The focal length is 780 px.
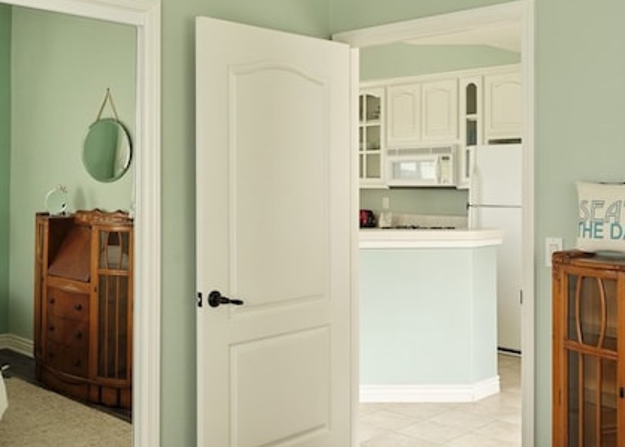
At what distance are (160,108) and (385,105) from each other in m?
4.69

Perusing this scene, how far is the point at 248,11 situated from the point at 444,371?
9.30 ft

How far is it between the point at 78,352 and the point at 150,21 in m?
1.33

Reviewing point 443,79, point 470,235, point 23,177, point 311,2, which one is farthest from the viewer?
point 443,79

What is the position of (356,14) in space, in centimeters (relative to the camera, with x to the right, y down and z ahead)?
(22, -103, 380)

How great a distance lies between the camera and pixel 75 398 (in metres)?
2.95

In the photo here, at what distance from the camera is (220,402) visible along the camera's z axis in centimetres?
322

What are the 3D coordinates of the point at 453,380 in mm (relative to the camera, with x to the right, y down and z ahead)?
(927, 1032, 5202)

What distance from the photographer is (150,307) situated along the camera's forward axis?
3113mm

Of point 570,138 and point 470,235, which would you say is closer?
point 570,138

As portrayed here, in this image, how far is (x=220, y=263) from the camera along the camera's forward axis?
10.5 ft

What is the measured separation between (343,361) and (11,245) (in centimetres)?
172

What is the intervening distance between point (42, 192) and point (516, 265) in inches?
184

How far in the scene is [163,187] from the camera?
124 inches

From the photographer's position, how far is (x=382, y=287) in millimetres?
5155

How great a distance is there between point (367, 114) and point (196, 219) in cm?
483

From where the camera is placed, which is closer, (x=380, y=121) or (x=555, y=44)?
(x=555, y=44)

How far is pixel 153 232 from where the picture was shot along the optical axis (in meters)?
3.11

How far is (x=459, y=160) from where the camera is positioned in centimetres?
706

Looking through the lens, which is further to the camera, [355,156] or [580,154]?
[355,156]

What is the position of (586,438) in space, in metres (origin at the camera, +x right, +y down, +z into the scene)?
(0.98, 0.77, 2.85)

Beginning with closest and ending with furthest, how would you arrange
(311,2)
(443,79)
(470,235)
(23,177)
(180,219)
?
(23,177) < (180,219) < (311,2) < (470,235) < (443,79)

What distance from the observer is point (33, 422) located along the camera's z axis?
2.80 m
